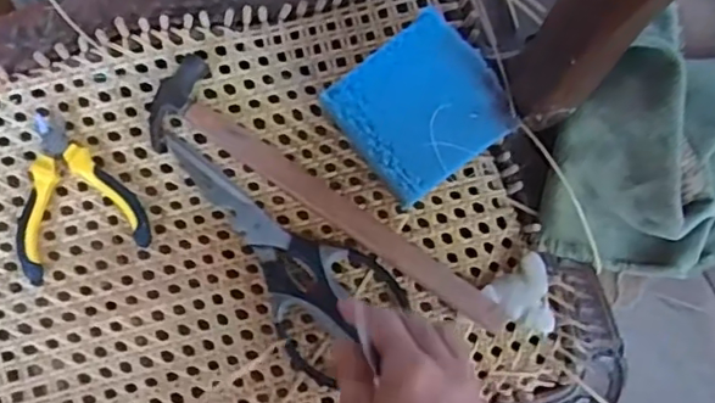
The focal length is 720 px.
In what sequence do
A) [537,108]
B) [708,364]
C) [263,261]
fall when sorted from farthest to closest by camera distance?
1. [708,364]
2. [263,261]
3. [537,108]

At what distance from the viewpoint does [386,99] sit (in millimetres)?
438

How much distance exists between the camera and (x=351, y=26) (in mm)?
489

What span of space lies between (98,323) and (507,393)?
0.902ft

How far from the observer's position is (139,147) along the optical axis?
1.553ft

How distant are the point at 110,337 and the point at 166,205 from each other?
0.305 feet

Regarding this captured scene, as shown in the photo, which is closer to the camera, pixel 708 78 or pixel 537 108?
pixel 537 108

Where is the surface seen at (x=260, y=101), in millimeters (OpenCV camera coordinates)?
(-66, -67, 482)

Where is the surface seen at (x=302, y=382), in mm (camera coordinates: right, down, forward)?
(-36, 120, 474)

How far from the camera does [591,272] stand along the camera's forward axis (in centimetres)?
49.4

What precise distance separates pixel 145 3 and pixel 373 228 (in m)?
0.21

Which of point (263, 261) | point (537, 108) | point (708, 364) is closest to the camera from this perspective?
point (537, 108)

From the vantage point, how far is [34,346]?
1.502 feet

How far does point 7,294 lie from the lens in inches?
18.03

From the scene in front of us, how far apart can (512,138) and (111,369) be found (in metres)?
0.30

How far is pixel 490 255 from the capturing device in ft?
1.61

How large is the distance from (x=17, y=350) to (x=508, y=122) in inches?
13.52

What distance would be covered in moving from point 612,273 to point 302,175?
0.24 metres

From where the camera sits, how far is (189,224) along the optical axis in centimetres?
47.3

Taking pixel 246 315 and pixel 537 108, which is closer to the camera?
pixel 537 108

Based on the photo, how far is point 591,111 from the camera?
1.496ft

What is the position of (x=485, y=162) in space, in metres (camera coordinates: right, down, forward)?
(0.087, -0.027, 0.489)
